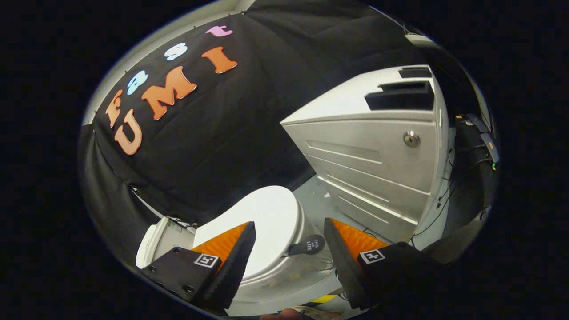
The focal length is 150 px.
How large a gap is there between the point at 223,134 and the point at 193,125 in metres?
0.241

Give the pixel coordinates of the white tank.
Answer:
(153,244)

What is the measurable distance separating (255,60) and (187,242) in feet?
4.461

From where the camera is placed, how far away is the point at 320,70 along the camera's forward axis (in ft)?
3.164

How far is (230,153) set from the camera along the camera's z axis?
956 millimetres

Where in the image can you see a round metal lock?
(412, 138)

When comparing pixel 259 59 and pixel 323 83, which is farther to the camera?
pixel 323 83

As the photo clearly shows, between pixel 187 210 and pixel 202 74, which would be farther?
pixel 187 210

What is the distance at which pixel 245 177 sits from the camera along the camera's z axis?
1.062 meters

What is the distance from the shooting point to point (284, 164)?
3.795 feet

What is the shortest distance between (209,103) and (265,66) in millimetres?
527

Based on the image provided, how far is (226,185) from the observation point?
40.07 inches

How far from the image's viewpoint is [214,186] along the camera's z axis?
983mm

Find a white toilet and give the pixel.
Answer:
(285, 280)

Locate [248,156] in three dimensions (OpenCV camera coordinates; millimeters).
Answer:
(-299, -81, 1016)

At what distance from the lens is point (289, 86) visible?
0.962 meters

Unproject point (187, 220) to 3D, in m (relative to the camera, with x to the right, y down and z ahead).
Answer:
(-0.932, 0.567, 1.002)

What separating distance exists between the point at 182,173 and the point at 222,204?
1.409ft

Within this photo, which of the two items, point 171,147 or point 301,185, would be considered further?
point 301,185

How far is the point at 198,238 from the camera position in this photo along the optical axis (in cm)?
46.8

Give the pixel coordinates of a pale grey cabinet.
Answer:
(378,146)
